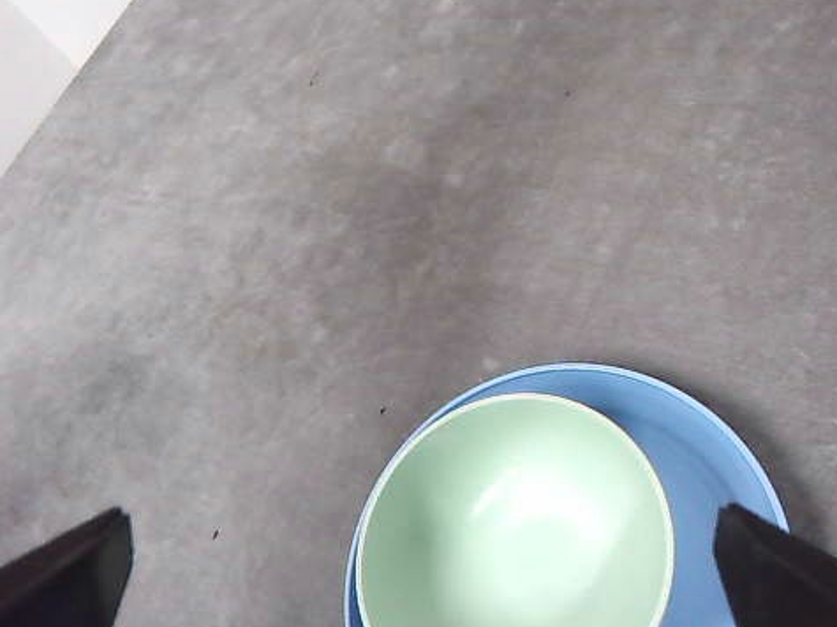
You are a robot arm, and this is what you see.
the green bowl located at (517, 545) L-R distance from jaws ... 2 in right
forward distance from the fingertips along the gripper's pointing direction to the green bowl located at (517, 545) ... 8 in
